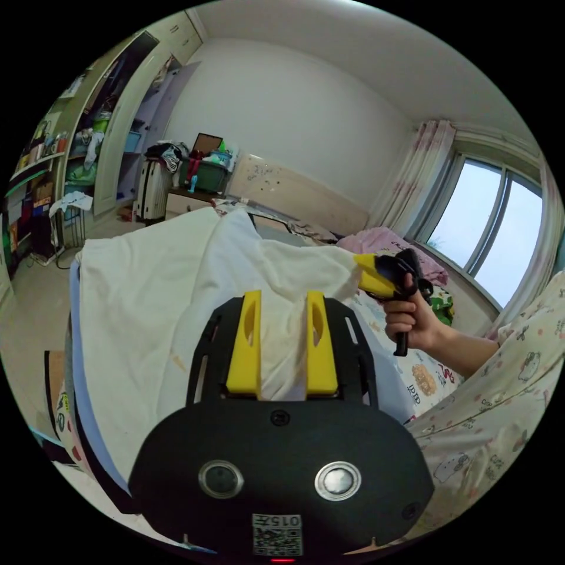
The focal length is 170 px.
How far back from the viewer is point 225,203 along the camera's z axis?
1.594m

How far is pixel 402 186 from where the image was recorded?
1812 mm

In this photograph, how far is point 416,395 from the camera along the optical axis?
471 mm

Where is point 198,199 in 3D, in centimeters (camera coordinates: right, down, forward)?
(-93.2, -96.0, 147.4)

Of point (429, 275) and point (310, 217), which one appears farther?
point (310, 217)

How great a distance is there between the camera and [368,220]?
97.08 inches

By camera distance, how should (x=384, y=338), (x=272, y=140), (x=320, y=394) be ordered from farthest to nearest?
(x=272, y=140)
(x=384, y=338)
(x=320, y=394)

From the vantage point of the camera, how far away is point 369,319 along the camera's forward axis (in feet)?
2.687

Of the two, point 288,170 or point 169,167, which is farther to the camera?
point 288,170

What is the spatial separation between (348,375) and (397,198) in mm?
2813

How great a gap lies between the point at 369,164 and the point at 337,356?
3.061 meters

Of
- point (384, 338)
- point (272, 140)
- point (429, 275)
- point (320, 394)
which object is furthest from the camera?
point (272, 140)

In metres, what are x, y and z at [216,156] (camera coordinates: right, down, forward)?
(-0.804, -1.550, 1.460)

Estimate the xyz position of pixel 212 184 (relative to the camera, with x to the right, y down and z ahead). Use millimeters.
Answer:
(-869, -1245, 1629)

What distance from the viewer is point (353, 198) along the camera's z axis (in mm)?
2291

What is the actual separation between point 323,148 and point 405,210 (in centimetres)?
144.8

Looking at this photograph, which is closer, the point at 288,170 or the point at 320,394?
the point at 320,394

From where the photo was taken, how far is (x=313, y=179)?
206.0 cm

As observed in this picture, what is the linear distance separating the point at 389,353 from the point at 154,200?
268.0 centimetres

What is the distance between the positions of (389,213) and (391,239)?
900 millimetres

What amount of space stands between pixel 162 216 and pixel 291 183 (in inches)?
71.67

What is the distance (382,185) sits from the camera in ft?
7.176

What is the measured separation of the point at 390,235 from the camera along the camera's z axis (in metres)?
1.513
